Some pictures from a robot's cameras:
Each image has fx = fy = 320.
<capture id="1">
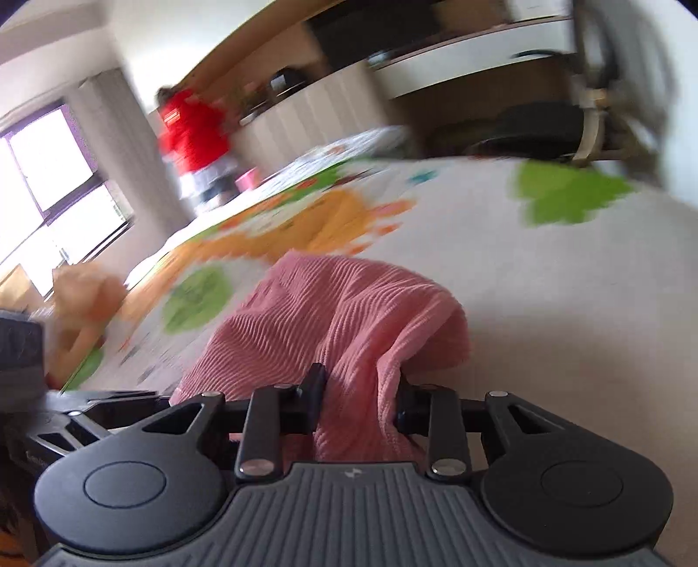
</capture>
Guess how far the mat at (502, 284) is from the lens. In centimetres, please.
22 centimeters from the camera.
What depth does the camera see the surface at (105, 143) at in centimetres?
Somewhere near 185 centimeters.
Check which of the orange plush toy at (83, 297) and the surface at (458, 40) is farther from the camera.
That would be the surface at (458, 40).
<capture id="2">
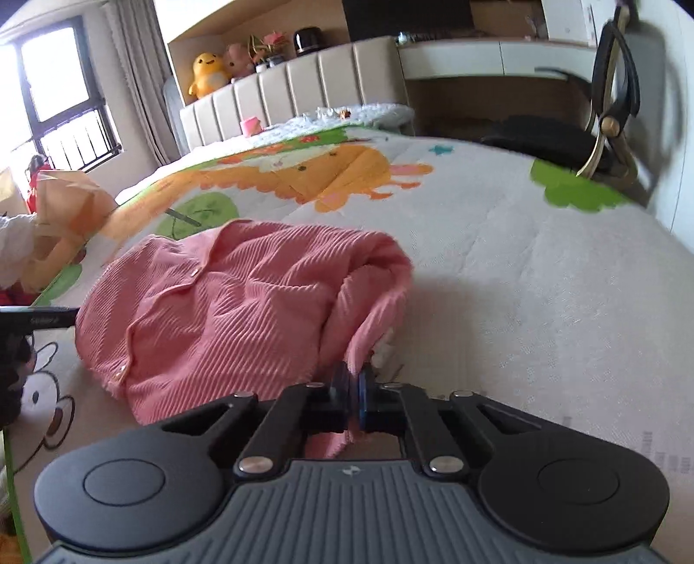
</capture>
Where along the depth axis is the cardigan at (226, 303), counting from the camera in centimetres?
That's 15 centimeters.
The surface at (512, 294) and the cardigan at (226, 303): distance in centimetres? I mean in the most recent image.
Close to 18 centimeters.
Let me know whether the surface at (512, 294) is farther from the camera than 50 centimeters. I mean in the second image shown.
no
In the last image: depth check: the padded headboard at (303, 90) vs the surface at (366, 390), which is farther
The padded headboard at (303, 90) is the farther one.
